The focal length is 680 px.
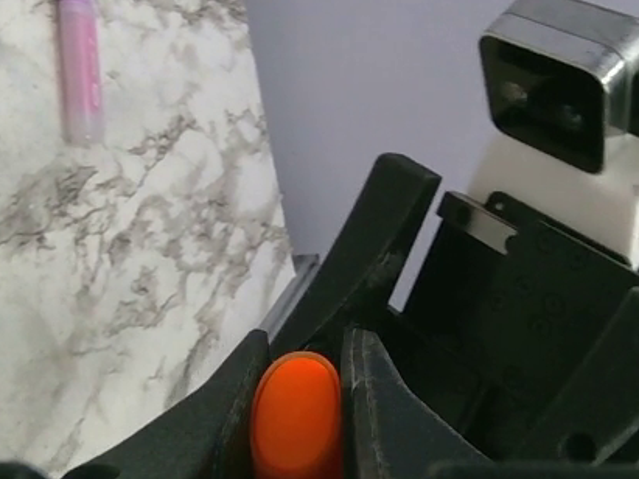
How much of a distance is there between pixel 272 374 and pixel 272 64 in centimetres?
63.0

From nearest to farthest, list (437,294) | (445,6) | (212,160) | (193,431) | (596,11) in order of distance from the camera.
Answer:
(193,431)
(596,11)
(437,294)
(212,160)
(445,6)

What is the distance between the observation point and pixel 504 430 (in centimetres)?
20.3

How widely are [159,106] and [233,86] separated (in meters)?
0.139

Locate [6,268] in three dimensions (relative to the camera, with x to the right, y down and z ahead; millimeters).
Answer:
(-156, 15, 340)

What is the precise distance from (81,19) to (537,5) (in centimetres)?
28.6

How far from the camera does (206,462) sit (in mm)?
77

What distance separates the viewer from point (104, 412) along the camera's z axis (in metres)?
0.408

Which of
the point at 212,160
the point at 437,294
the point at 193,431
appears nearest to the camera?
the point at 193,431

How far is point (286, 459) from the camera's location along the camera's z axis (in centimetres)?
10.3

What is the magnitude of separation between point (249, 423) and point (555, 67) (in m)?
0.129

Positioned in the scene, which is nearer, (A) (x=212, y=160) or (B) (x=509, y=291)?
(B) (x=509, y=291)

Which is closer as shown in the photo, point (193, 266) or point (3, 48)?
point (3, 48)

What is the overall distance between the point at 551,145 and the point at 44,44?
294 mm

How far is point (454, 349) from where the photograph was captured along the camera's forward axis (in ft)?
0.700

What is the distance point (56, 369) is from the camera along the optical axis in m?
0.370

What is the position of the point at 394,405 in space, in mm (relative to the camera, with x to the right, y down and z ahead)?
(11, 24, 97)

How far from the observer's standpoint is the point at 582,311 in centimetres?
18.7

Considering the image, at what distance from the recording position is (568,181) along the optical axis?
0.661 ft

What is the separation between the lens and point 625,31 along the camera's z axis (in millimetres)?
173

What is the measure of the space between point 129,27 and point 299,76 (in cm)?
27.1

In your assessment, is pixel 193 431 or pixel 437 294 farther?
pixel 437 294

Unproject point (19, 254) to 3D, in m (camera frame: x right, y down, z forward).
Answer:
(-0.153, 0.008, 0.348)
